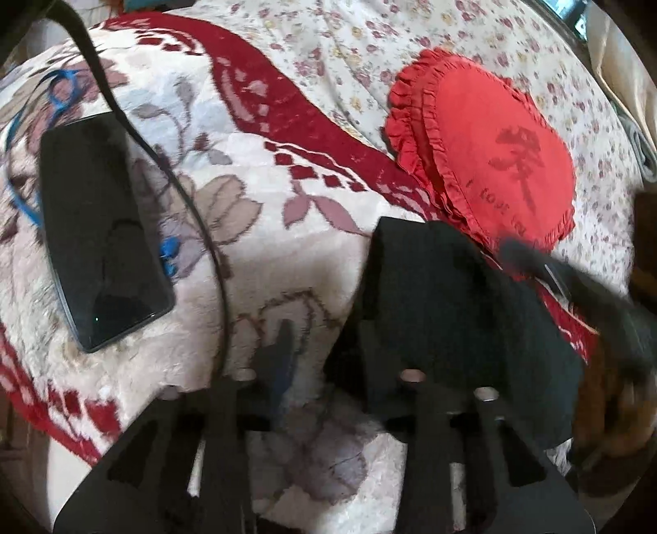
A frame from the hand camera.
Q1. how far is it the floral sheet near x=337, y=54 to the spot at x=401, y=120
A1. Just about 6.7 inches.

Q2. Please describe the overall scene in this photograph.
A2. The view looks down on patterned bedding, on which a black smartphone, a dark folded cloth and a ruffled heart-shaped cushion are resting. A dark cable runs across the bedding, and blue earphones or a similar blue cord lie near the phone. Black gripper jaws extend into the frame from the bottom edge.

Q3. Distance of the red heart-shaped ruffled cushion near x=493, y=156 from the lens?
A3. Somewhere near 10.3 inches.

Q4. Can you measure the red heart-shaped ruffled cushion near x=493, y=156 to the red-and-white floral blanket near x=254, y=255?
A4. About 12.8 inches.

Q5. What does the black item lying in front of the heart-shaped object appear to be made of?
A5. It appears to be made of fabric.

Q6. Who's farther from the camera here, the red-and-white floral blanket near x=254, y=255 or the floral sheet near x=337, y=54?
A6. My answer is the floral sheet.

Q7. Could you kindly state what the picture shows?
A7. The picture shows a gripper positioned above a bed holding several everyday items.

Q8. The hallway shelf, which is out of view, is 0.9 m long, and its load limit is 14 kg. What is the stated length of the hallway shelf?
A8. The stated length of the hallway shelf is 0.9 m.

